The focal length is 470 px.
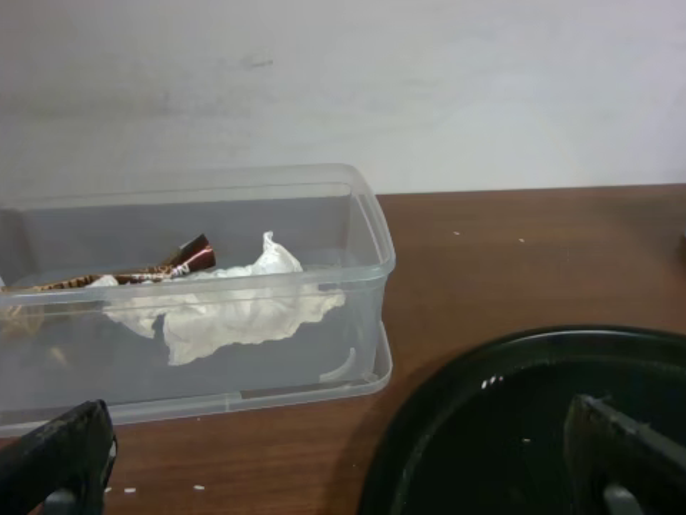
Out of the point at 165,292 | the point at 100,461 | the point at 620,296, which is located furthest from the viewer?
the point at 620,296

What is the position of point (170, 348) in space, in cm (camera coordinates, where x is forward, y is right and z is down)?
(28.8, -10.7, 5.6)

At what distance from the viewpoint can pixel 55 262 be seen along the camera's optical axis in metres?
0.433

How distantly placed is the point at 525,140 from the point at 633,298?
10.63 inches

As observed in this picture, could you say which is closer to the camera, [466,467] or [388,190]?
[466,467]

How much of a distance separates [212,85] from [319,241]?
0.246m

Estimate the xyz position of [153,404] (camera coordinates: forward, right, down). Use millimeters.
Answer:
(307, -126, 98)

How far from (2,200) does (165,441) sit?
26.5 cm

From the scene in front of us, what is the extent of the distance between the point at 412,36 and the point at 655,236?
36.2 cm

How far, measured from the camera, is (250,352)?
0.303m

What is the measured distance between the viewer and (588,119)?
1.985ft

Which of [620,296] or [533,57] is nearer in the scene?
[620,296]

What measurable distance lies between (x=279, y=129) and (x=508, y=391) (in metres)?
0.409

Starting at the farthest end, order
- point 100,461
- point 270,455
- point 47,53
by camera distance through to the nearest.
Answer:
1. point 47,53
2. point 270,455
3. point 100,461

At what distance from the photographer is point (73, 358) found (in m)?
0.284

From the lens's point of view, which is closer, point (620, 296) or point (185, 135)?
point (620, 296)

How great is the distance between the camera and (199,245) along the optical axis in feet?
1.354

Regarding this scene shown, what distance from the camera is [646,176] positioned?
65.4 cm

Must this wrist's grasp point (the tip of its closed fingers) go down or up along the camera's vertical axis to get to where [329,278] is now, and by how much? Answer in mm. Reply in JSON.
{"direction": "up", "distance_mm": 22}

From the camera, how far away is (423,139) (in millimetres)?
600

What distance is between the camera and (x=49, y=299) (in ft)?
0.804

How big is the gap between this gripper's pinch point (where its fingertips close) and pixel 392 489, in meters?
0.186

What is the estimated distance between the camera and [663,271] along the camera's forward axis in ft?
1.524

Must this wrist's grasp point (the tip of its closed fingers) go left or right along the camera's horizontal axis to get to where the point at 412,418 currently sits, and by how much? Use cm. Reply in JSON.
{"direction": "right", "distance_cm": 4.4}

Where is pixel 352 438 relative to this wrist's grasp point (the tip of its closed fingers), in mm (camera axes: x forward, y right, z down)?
(196, 7, 80)

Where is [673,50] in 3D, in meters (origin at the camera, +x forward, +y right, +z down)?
(0.571, 0.411, -0.256)

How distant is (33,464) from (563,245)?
53.0 cm
